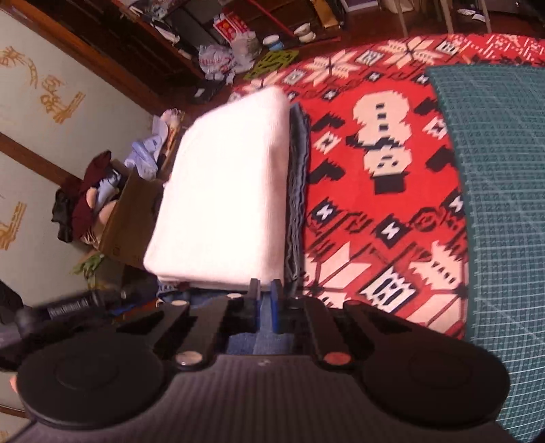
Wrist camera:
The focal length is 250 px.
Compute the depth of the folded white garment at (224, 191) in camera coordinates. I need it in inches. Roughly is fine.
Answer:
9 inches
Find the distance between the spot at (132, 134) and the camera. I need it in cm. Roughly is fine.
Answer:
144 centimeters
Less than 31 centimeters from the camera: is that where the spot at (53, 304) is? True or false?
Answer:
True
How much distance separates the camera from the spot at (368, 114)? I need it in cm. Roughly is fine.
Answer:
26 centimeters
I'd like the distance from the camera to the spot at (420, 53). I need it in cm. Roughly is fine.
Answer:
25 centimeters
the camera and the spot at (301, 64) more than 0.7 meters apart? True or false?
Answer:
False
